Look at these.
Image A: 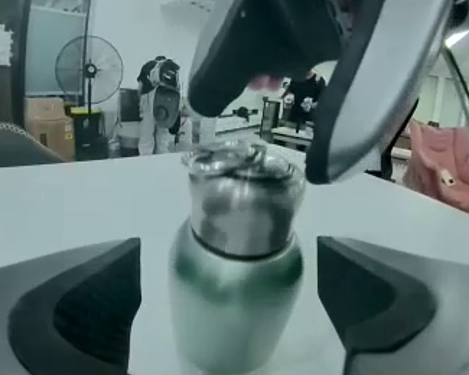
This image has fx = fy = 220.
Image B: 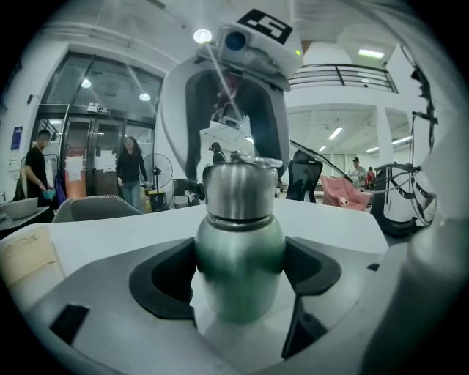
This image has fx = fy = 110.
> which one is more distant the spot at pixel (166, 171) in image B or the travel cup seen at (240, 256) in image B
the spot at pixel (166, 171) in image B
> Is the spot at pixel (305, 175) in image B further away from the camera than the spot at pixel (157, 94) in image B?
no
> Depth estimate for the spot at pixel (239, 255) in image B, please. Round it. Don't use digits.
five centimetres
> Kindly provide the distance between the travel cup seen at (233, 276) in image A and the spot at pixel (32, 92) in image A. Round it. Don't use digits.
three hundred sixty-one centimetres
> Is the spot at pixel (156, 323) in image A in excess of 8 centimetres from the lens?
yes
